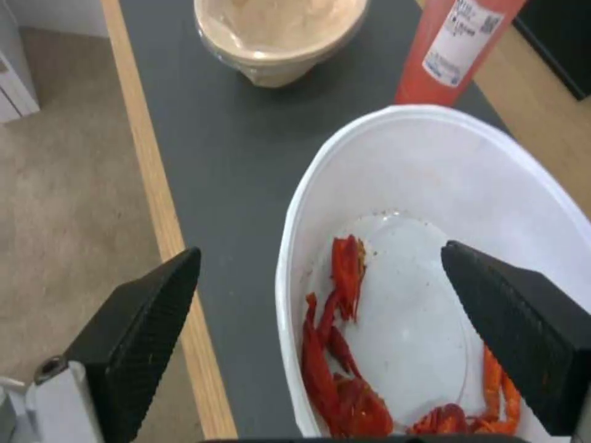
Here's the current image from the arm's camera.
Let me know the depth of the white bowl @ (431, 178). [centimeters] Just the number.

26.3

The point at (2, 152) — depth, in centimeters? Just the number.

108.0

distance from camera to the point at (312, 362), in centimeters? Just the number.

21.1

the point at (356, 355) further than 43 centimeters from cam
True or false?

false

